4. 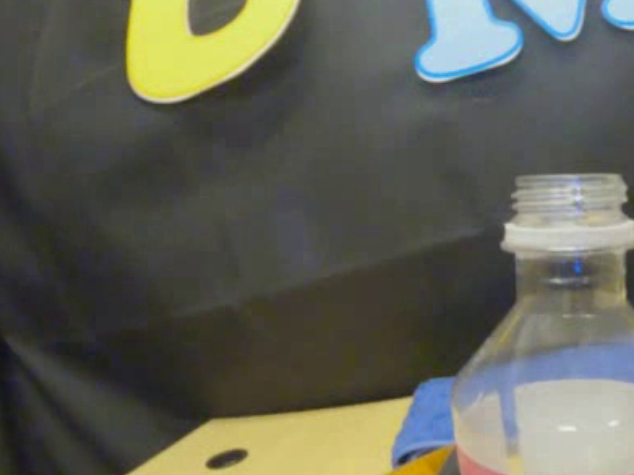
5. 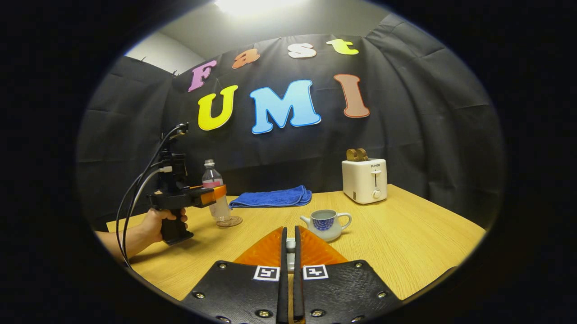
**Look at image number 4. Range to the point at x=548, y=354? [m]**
The depth of the point at x=548, y=354 is 0.100 m.

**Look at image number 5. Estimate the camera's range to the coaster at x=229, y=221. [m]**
Along the camera's viewing axis, the coaster at x=229, y=221 is 0.392 m out.

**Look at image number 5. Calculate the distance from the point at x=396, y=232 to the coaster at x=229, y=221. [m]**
A straight line from the point at x=396, y=232 to the coaster at x=229, y=221 would be 0.460 m long.

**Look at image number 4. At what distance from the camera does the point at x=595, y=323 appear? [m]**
The point at x=595, y=323 is at a depth of 0.098 m.

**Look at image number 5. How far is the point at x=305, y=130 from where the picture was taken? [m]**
The point at x=305, y=130 lies at roughly 0.670 m from the camera.

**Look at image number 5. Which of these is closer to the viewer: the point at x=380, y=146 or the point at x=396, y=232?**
Looking at the point at x=380, y=146 and the point at x=396, y=232, what sits nearer the lens is the point at x=396, y=232.

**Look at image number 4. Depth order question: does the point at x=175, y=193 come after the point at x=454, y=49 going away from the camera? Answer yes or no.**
yes

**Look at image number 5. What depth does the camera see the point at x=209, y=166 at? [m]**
The distance from the camera to the point at x=209, y=166 comes out to 0.367 m.

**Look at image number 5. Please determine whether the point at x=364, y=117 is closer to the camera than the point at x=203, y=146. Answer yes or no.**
yes

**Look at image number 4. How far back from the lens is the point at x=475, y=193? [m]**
The range from the camera to the point at x=475, y=193 is 0.520 m.

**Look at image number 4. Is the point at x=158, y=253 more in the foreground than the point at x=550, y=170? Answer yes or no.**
no

